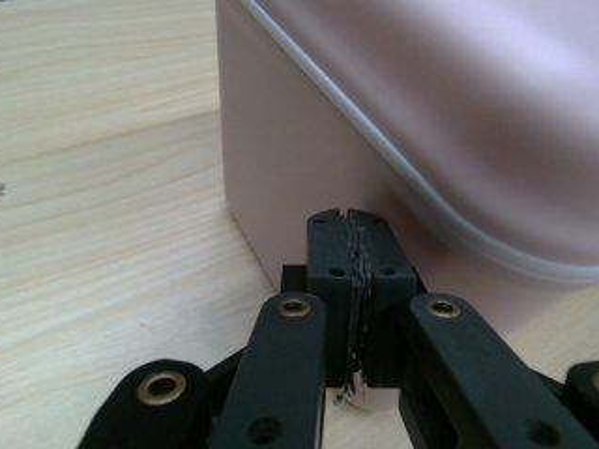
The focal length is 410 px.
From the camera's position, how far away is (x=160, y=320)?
190 mm

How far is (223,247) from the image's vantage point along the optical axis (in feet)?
0.715

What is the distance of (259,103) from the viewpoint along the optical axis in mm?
138

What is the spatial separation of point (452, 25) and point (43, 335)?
0.195 meters

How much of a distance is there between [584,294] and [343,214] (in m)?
0.195

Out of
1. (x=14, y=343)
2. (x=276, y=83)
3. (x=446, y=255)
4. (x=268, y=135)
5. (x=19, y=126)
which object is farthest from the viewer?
(x=19, y=126)

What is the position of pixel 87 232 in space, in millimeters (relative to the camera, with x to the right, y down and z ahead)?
(-110, 4, 213)

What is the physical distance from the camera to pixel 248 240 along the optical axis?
215 millimetres

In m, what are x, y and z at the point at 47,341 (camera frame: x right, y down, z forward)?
(-0.109, 0.051, 0.178)

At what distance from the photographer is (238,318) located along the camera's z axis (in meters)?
0.195

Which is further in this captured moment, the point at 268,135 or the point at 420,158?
the point at 268,135

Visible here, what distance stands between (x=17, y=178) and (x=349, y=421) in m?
0.217

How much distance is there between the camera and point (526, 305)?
0.091 metres

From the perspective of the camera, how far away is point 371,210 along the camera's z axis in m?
0.102

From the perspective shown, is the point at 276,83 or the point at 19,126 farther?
the point at 19,126

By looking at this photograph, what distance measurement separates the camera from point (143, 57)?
315 mm

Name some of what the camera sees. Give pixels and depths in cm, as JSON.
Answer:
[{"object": "box wall", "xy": [287, 176], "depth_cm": 14.7}]

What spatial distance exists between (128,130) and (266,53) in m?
0.183
